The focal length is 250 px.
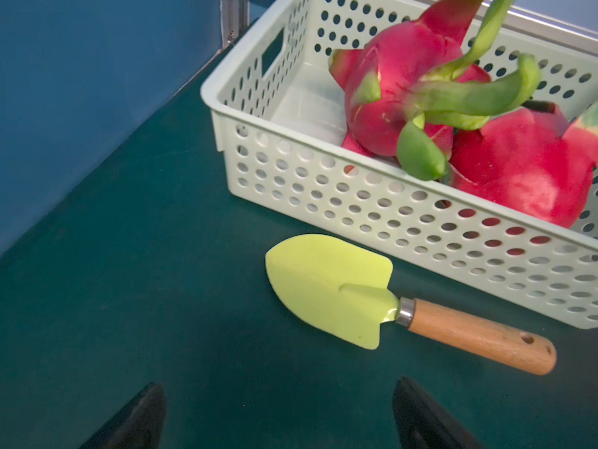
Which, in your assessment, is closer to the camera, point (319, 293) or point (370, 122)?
point (319, 293)

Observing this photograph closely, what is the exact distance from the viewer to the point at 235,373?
6.03 inches

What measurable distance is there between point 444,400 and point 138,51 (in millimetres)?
406

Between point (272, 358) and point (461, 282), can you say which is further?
point (461, 282)

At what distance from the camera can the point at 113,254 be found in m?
0.176

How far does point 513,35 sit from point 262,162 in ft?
0.976

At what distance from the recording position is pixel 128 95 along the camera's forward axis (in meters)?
0.265

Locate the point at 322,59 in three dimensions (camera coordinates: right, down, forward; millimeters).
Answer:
(28, -194, 331)

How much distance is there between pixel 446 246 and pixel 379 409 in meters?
0.111

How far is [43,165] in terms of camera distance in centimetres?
20.2

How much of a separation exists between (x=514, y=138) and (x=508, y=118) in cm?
1.5

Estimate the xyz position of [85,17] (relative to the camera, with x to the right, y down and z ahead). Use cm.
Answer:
(-18.9, -17.1, 21.4)

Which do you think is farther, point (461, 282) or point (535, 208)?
point (461, 282)

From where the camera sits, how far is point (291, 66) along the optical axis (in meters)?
0.297

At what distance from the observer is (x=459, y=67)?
0.519 ft

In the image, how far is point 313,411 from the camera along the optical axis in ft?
0.497

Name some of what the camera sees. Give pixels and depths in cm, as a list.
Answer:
- green trowel (329, 288): 18.7 cm

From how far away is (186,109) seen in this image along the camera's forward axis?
0.266 m
